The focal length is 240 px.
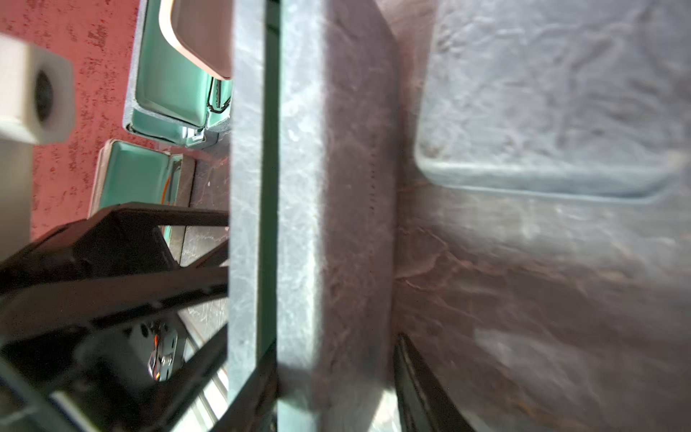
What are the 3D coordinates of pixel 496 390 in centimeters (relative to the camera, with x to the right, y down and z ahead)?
(6.0, 6.4, 9.3)

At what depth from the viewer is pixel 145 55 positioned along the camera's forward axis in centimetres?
23.7

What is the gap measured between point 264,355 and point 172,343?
1.006 feet

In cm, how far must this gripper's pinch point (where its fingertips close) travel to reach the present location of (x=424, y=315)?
4.3

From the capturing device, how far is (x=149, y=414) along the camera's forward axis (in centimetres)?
8.7

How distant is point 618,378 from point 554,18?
10.1cm

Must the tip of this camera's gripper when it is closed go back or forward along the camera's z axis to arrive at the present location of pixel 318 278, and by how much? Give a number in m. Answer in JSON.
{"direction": "back", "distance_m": 0.029}

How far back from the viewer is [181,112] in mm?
267

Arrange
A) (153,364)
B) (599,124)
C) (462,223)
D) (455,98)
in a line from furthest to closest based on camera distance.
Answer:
(153,364), (462,223), (455,98), (599,124)

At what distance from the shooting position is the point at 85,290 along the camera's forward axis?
2.88 inches

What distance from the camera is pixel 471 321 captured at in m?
0.101

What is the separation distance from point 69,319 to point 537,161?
0.133 m

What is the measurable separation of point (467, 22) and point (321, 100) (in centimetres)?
6.1

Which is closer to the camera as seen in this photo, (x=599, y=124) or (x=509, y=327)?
(x=599, y=124)

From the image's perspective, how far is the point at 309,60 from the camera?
66 millimetres

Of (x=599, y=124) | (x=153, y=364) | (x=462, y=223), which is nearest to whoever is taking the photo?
(x=599, y=124)

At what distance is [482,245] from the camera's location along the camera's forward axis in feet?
0.335

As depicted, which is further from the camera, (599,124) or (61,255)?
(61,255)

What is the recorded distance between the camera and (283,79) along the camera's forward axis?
2.76 inches

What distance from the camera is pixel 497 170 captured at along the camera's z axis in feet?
0.237

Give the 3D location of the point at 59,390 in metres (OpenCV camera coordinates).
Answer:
(-0.083, 0.049, 0.071)

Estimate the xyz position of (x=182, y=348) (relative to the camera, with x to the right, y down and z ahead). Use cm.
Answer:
(-19.4, 15.5, 29.6)

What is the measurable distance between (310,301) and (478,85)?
81 mm

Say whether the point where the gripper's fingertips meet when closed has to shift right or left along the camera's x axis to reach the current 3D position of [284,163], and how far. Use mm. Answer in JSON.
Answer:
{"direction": "left", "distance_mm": 17}

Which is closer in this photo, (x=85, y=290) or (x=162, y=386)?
(x=85, y=290)

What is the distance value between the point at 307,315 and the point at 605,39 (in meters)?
0.100

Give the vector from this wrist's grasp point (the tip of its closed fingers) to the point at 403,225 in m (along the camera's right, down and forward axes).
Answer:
(0.032, -0.044, 0.031)
